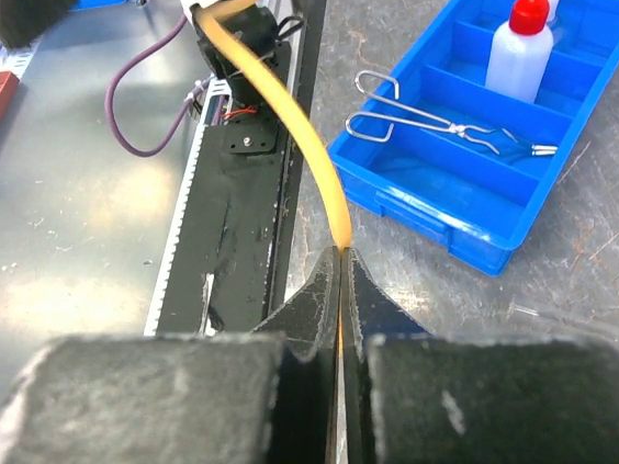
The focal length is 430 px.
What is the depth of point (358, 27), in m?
0.635
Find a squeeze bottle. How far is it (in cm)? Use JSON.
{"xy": [521, 44], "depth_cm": 41.9}
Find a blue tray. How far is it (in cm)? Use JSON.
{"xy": [473, 200], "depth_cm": 46.3}
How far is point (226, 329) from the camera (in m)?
0.437
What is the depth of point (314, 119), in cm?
56.1
